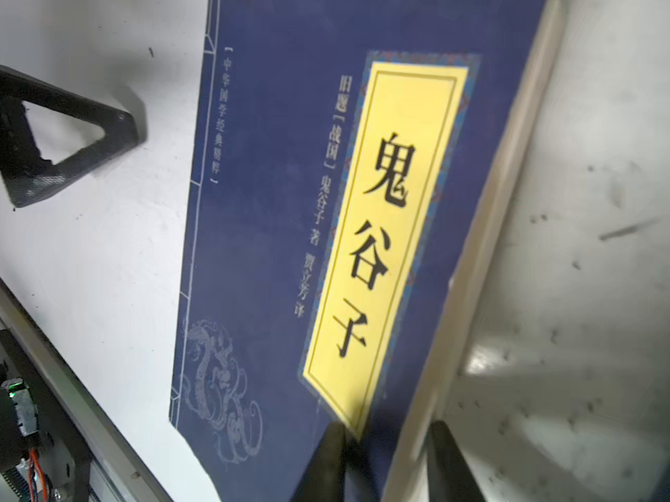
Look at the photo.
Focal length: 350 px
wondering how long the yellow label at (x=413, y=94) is 9 cm
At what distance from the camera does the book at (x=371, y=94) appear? 9 cm
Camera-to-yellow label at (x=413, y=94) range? 9 cm
